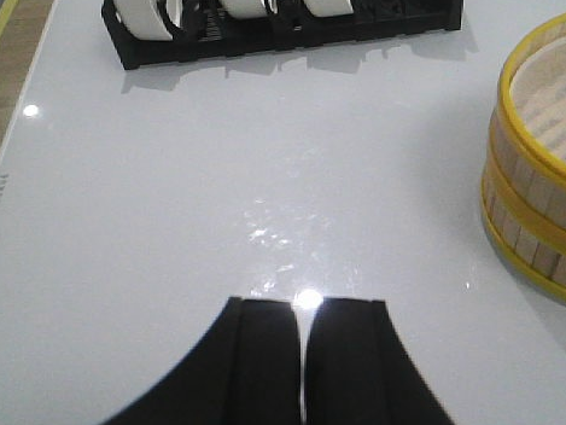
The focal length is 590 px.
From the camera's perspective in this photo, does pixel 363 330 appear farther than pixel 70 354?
No

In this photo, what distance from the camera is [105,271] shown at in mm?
537

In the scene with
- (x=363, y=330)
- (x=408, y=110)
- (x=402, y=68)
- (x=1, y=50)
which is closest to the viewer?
(x=363, y=330)

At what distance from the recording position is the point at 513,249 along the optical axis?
0.465 m

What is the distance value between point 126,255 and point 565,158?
1.230 ft

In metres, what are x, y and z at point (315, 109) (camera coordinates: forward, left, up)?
(0.630, -0.035, 0.110)

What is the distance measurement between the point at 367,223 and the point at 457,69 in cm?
22.8

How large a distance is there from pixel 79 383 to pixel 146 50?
1.305ft

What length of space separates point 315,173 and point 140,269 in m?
0.186

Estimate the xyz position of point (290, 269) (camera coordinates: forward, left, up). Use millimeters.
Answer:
(509, -6, -49)

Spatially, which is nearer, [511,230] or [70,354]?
[511,230]

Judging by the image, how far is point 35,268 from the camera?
55.1 centimetres

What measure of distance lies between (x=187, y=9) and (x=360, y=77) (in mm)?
238

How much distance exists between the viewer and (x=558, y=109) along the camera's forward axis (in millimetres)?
452

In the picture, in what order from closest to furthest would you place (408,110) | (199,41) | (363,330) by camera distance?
(363,330), (408,110), (199,41)

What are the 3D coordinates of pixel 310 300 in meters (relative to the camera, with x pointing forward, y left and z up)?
(0.488, -0.023, -0.072)

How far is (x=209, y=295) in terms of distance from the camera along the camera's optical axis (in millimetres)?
504

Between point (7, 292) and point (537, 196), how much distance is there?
1.469 ft

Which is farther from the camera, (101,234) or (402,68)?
(402,68)

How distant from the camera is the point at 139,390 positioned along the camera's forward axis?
1.508ft

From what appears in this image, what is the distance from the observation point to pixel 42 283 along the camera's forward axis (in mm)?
539

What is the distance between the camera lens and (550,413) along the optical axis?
40.3 centimetres

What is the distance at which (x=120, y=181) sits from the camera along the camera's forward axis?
60.4 cm
